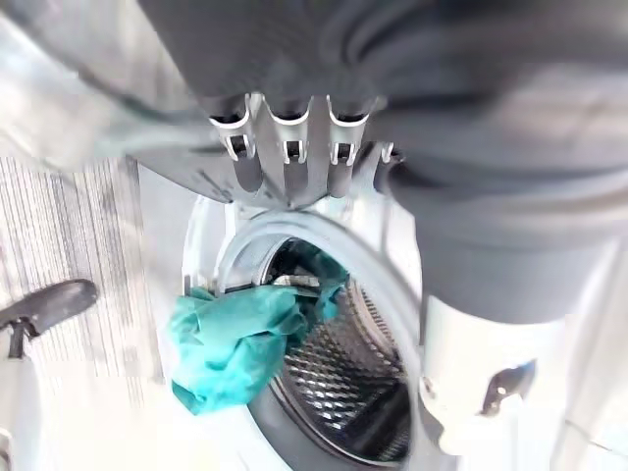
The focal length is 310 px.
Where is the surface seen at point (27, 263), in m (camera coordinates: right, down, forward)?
(-0.450, 0.014, 0.466)

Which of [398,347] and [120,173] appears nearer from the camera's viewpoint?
[398,347]

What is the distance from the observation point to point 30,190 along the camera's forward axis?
17.76 inches

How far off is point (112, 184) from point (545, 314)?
2.045 ft

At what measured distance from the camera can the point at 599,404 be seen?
0.17 m

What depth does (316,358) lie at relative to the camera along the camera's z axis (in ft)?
1.68

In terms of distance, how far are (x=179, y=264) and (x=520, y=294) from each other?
0.48 meters

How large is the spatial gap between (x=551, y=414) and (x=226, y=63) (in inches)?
9.28

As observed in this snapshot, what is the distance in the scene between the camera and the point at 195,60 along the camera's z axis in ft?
0.22

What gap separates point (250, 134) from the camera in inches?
5.19

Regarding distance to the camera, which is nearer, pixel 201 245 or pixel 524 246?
pixel 524 246

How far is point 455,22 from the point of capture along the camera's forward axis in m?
0.04

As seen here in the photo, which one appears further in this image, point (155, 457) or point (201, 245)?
point (155, 457)

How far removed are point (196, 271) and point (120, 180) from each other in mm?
240

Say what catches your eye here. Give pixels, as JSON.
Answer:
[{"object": "teal cloth", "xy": [235, 344]}, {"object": "metal drum", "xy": [339, 377]}, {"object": "washer", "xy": [412, 294]}]

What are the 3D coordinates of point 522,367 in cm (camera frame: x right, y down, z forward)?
(5.3, 3.0, 8.1)

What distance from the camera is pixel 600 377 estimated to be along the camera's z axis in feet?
0.54

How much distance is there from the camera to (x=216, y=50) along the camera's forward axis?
0.206ft
